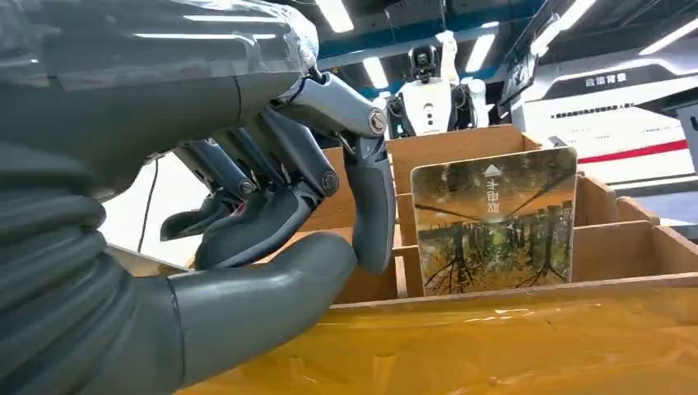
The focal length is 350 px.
Input: Determine the distance from the spot at pixel (493, 330) to the card at (492, 223). Roughly is fine. Say it as you would aloud.
Output: Three centimetres.
Input: What depth does the camera see the card at (492, 223) at? Roughly is fine. Say it as you would aloud.
Output: Ten centimetres.
Input: Straight-line distance, the spot at pixel (381, 276) to the spot at pixel (505, 371)? Roughly is fine. Say it as you would aloud.
Output: Five centimetres.
Input: From the camera, how far is the spot at pixel (381, 276)? Roughly is fine. Say it as you would aloud.
Output: Twelve centimetres.
Input: What is the depth value of the spot at pixel (338, 368)? Roughly is fine. Say it as you would aloud.
Output: Ten centimetres.
Input: Estimate depth: the spot at pixel (457, 230). Roughly is fine. Say it as you would aloud.
Output: Ten centimetres.
